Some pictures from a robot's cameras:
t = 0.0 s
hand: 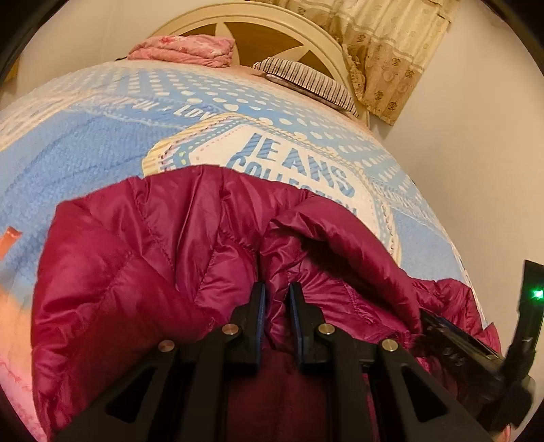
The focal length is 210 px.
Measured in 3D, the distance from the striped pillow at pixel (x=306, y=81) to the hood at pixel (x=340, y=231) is 43.8 inches.
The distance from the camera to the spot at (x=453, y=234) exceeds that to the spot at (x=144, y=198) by 36.5 inches.
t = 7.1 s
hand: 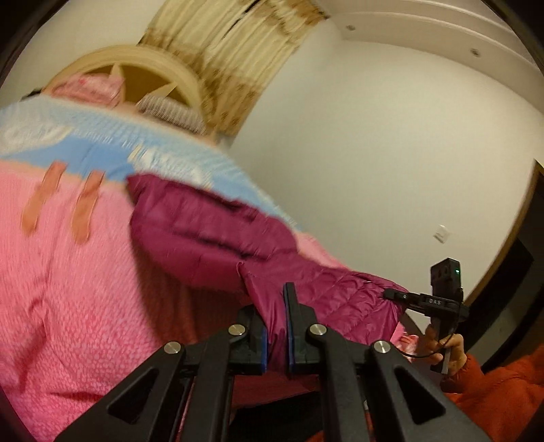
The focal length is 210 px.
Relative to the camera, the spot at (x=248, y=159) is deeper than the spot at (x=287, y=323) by 85.5 inches.
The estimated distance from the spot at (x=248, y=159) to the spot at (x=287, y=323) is 93.1 inches.
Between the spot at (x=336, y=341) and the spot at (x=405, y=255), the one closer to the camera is the spot at (x=336, y=341).
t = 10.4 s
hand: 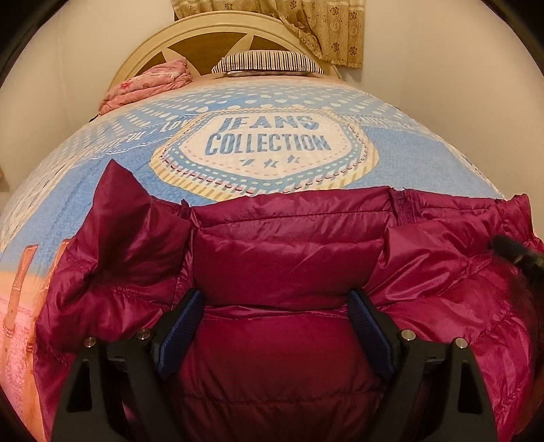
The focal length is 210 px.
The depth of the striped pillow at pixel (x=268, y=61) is 34.1 inches.
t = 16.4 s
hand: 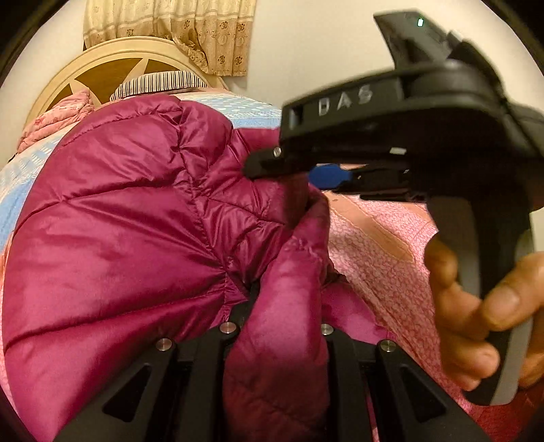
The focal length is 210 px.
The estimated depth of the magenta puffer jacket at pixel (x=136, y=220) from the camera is 3.5 inches.
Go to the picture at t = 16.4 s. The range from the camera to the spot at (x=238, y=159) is 4.8 inches.
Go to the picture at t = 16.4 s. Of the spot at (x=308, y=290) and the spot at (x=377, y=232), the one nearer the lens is the spot at (x=308, y=290).
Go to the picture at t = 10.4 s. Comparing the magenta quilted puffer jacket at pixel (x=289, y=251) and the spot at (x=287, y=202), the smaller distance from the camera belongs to the magenta quilted puffer jacket at pixel (x=289, y=251).
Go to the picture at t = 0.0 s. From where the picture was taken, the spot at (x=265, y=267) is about 4.6 inches away.
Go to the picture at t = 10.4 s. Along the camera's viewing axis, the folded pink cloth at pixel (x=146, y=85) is 28.4 inches out.
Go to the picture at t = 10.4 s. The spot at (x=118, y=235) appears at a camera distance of 3.5 inches.
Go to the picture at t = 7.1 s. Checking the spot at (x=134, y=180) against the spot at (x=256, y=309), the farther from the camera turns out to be the spot at (x=134, y=180).
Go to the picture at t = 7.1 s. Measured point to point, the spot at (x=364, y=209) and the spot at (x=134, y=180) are 57.3 inches apart.
